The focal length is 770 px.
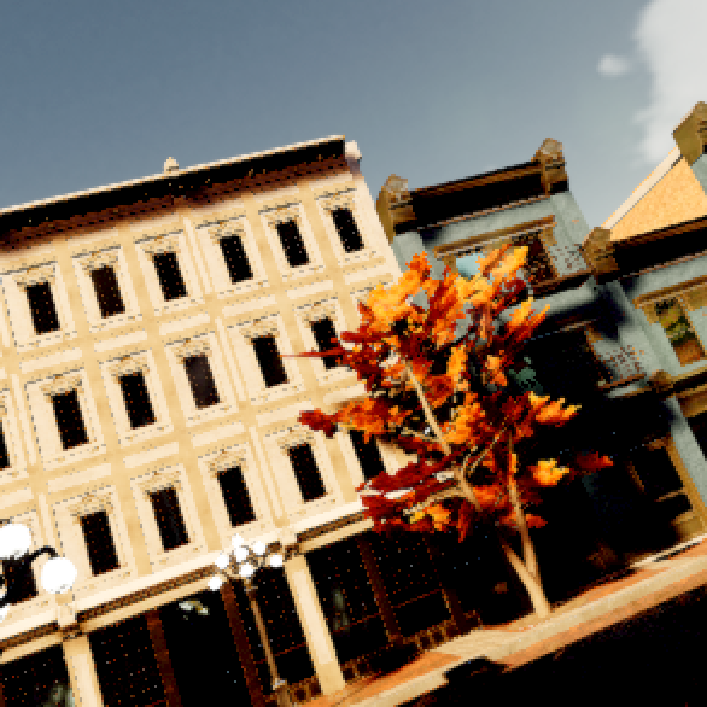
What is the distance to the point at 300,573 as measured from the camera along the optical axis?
18398 mm

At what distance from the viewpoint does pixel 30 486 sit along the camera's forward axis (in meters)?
18.1

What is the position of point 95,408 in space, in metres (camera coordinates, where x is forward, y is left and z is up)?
(19.02, 6.26, -1.29)

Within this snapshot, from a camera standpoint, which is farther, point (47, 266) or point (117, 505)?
point (47, 266)

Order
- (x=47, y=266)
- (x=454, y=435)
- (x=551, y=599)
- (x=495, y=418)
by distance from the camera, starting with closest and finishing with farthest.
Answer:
1. (x=454, y=435)
2. (x=495, y=418)
3. (x=551, y=599)
4. (x=47, y=266)

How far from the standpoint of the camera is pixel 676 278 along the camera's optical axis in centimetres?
2198

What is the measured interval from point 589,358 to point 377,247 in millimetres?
6558

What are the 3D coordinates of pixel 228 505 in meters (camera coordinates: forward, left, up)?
(18.77, 2.98, -3.58)

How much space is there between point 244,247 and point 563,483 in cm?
1019

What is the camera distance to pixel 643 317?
70.3 feet

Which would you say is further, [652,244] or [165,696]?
[652,244]

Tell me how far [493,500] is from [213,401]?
286 inches

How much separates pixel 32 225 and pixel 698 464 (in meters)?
18.2

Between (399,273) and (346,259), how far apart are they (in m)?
1.53

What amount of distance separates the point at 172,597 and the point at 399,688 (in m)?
5.82

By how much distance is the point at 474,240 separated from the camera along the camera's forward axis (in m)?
21.2

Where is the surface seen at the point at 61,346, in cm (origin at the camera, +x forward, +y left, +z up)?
(1919, 717, 24)

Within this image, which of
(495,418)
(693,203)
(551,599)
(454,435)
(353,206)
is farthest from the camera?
(693,203)

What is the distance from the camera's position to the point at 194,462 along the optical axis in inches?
739

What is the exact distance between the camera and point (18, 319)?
63.8 feet

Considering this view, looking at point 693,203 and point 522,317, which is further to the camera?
point 693,203

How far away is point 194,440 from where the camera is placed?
19.0 metres

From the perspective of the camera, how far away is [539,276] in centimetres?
2150
